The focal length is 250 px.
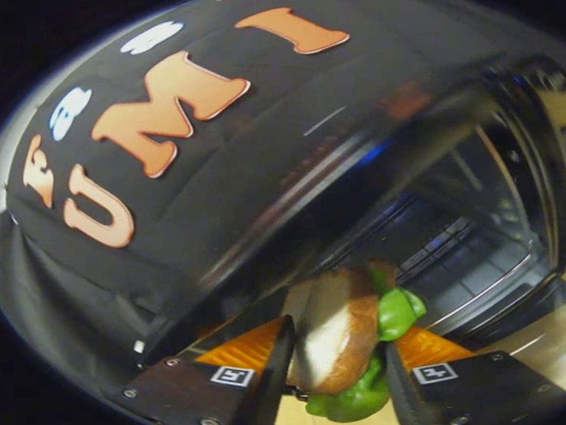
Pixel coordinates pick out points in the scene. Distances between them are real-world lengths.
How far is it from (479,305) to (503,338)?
0.121 feet

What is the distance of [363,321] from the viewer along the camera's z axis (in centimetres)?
8.4

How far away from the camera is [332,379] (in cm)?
7.6

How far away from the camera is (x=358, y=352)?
0.08m

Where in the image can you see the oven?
[522,179]

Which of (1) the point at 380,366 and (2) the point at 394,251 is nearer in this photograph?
(1) the point at 380,366

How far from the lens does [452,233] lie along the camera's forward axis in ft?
0.61

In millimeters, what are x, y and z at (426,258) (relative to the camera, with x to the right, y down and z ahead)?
(132, 48, 196)

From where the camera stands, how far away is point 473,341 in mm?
109

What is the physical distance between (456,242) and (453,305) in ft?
0.22

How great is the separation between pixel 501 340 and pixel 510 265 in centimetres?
6.7

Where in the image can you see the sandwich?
[338, 331]

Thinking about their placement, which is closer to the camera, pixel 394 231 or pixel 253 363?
pixel 253 363

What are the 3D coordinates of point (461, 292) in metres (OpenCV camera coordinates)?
(0.138, 0.071, 0.147)

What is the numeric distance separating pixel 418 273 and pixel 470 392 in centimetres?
17.8

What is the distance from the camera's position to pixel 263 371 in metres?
0.07

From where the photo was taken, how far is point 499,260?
133 millimetres

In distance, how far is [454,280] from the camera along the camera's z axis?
159 mm

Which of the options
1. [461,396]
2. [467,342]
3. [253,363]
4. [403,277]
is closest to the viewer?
[461,396]
